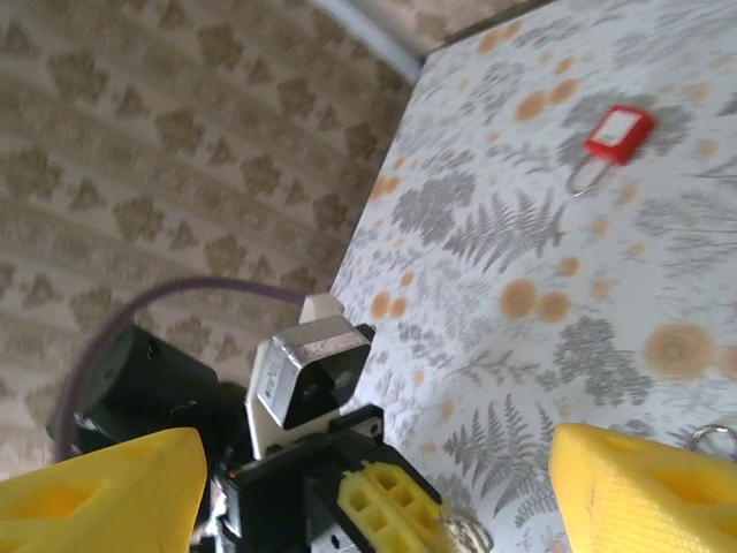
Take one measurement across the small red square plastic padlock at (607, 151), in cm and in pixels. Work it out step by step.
Physical size ≈ 4.1 cm
Edge pixels: (589, 137), (623, 164)
Size in pixels = sqrt((623 - 589)^2 + (164 - 137)^2) = 43 px
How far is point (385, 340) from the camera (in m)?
0.575
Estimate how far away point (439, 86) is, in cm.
70.2
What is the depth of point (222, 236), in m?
0.712
